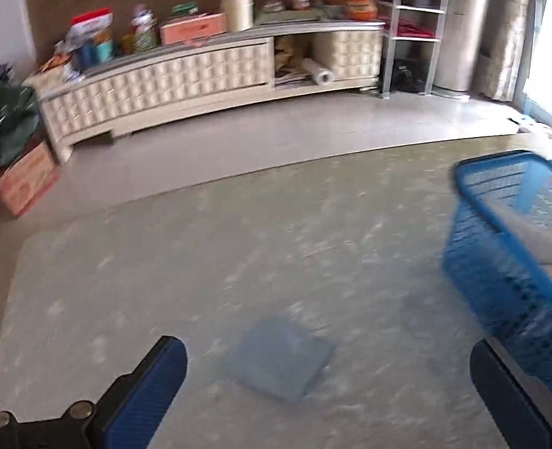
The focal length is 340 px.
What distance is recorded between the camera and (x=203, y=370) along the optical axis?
29.9cm

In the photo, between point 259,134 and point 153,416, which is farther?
point 259,134

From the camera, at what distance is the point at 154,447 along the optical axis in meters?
0.244

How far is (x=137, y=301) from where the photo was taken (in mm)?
359

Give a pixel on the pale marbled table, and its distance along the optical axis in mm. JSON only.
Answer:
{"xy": [212, 284], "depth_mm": 371}

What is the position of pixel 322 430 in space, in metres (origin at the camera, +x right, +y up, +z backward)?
(0.035, -0.178, -0.250)

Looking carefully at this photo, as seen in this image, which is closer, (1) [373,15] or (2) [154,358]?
(2) [154,358]

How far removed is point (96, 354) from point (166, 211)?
22.2 centimetres

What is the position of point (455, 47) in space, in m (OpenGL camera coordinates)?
(0.965, 1.018, -1.497)

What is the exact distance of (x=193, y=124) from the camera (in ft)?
4.948

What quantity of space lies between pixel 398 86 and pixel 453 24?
19.91 inches

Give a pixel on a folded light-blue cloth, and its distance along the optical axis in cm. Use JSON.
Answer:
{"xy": [280, 358], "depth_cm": 29.6}

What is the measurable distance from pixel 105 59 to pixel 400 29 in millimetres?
1433

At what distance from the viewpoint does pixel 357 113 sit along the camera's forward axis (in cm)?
152.2

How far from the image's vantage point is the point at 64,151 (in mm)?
1375

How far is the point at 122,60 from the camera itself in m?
1.203

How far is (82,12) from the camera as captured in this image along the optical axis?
1.220 m

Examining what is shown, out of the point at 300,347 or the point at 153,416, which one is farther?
the point at 300,347

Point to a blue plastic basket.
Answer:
(551, 267)

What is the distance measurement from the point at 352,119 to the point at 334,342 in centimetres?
135.8
